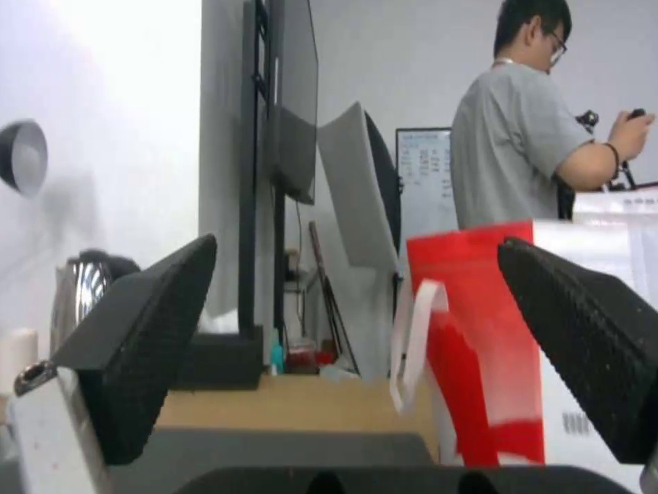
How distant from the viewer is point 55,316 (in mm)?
769

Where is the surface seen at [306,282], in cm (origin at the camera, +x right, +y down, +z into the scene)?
(-13.3, 16.6, 213.5)

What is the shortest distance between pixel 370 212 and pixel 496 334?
1.487 meters

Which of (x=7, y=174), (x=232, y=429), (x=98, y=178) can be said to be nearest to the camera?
(x=232, y=429)

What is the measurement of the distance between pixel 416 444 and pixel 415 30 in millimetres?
2896

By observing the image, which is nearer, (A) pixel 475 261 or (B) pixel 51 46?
(A) pixel 475 261

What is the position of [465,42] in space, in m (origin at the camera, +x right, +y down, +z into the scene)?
(1.156, -1.290, 2.844)

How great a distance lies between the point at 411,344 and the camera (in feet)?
1.234

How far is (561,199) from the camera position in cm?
106.9

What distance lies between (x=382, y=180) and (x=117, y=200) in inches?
47.93

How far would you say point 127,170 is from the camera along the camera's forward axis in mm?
890

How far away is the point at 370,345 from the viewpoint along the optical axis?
3000 millimetres

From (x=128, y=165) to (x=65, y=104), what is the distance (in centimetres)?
20.9

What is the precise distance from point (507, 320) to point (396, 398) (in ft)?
0.582

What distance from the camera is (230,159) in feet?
3.553

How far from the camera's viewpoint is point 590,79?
270.8 cm

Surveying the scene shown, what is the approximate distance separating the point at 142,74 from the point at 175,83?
0.091 metres

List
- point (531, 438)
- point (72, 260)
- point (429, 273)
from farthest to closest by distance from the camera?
point (72, 260) > point (429, 273) > point (531, 438)

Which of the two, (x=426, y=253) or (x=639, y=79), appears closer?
(x=426, y=253)

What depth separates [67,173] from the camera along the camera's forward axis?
2.947 feet

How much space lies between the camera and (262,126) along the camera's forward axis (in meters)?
1.105

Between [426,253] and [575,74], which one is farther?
[575,74]

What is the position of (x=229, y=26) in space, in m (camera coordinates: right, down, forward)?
(-0.309, -0.517, 1.063)
